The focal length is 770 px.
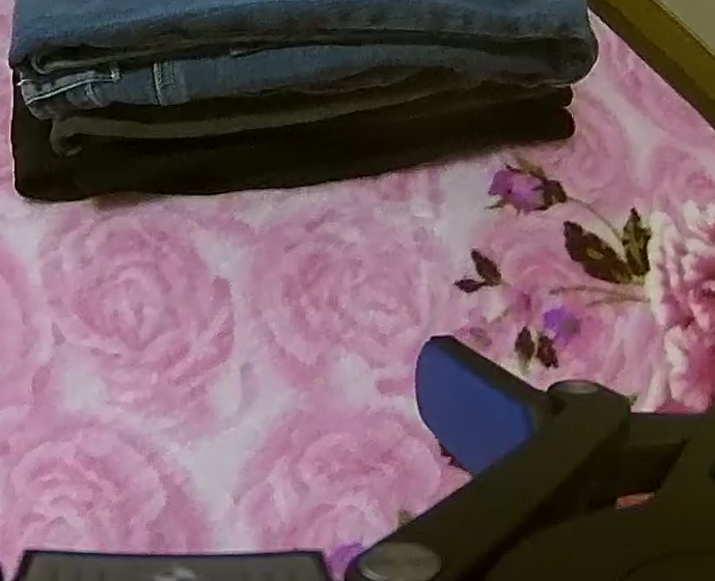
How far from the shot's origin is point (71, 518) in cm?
36.2

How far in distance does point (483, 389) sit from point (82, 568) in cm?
7.6

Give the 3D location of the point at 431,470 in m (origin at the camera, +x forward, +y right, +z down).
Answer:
(0.423, 0.043, 0.100)

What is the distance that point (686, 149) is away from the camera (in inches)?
22.23

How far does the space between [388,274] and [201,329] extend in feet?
0.382

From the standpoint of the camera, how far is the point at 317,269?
45.6 cm

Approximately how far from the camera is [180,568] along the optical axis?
0.069 metres

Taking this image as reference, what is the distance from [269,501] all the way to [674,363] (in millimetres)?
274

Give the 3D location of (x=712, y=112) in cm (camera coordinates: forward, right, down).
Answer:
(150.2, 77.6, -34.1)

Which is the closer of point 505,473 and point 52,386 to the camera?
point 505,473

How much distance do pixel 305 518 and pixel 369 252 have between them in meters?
0.163

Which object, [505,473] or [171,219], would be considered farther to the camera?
[171,219]

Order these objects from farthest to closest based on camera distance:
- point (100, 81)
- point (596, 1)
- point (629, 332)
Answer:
point (596, 1), point (629, 332), point (100, 81)

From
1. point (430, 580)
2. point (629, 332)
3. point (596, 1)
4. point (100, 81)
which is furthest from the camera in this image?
point (596, 1)

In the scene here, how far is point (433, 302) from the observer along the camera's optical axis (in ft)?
1.522

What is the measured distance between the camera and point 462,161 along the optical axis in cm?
51.0

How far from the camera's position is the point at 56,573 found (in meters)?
0.065

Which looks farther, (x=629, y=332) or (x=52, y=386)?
(x=629, y=332)

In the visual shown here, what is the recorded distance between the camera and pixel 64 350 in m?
0.399

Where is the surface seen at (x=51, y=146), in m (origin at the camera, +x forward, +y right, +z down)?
(0.418, -0.177, -0.082)

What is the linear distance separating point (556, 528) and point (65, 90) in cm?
37.8

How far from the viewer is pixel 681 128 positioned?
574 mm

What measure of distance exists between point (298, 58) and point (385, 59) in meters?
0.047
